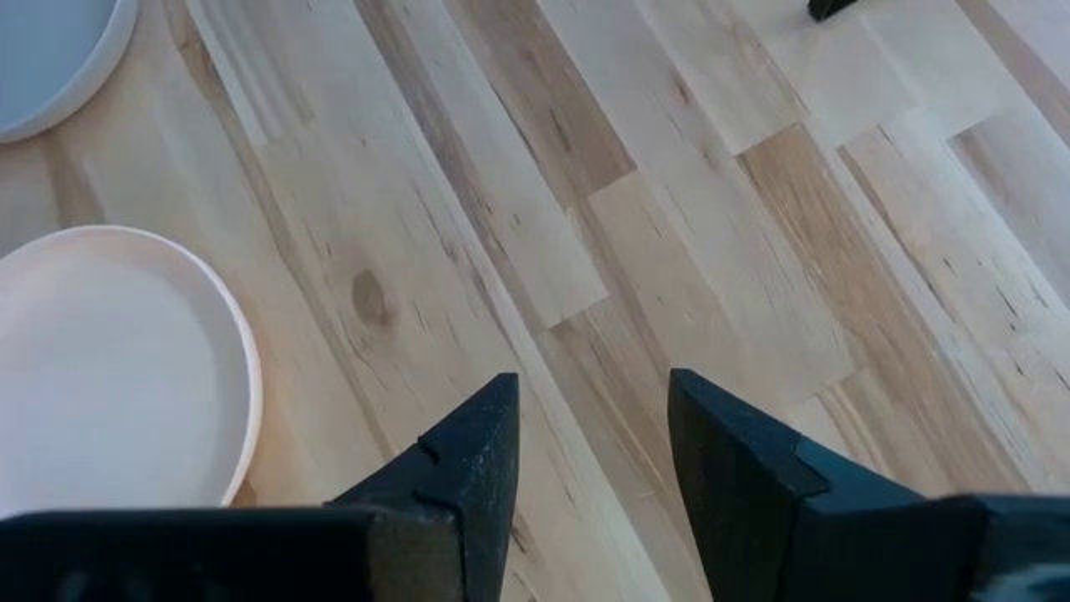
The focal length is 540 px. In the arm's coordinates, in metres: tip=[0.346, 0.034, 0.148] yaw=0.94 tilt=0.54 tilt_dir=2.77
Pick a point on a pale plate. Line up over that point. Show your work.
Pale plate: at (131, 362)
Going straight down, the gripper lands at: (616, 390)
Offset right in the picture ≈ -0.260 m
Offset up in the picture ≈ 0.015 m
Picture right, in the arm's axes = (cos(yaw), sin(yaw)) = (cos(0.94), sin(0.94)) = (0.590, 0.808)
Picture up, in the arm's axes = (-sin(yaw), cos(yaw)) = (-0.808, 0.590)
Move = offset right × picture right + offset up × picture up = -0.260 × (0.590, 0.808) + 0.015 × (-0.808, 0.590) = (-0.166, -0.201) m
New position = tip + move = (0.346, 0.034) + (-0.166, -0.201) = (0.180, -0.167) m
Distance to move = √((-0.166)² + (-0.201)²) = 0.261 m
Lined up before the move (within 0.02 m)? 0.261 ≥ 0.02, so no
